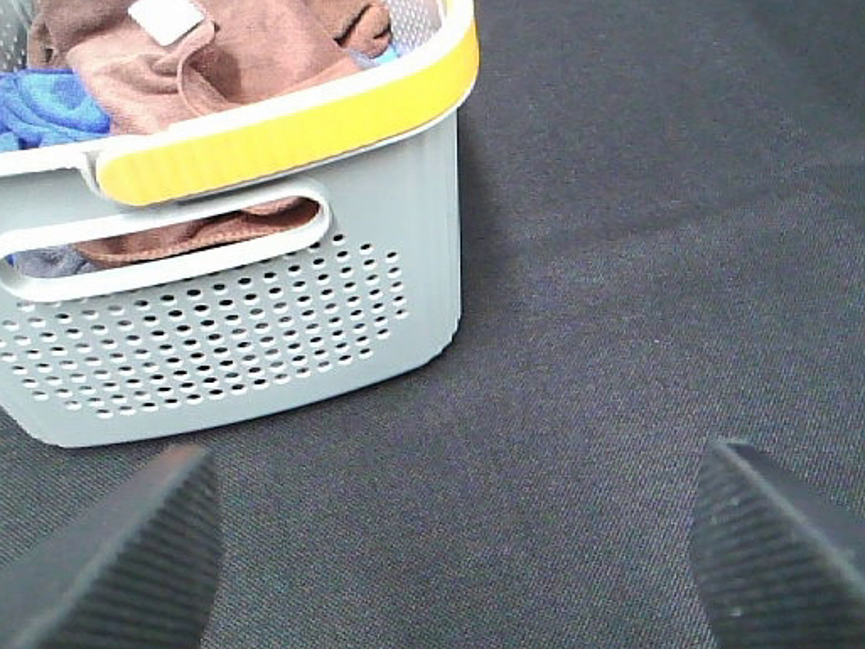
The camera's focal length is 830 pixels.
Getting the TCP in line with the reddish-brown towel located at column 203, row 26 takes 5.5 inches to the left and 1.6 inches up.
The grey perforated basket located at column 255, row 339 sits 10.5 inches from the gripper's fingertips.
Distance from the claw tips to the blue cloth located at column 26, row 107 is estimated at 17.5 inches.
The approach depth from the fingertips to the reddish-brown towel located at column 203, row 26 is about 16.0 inches.
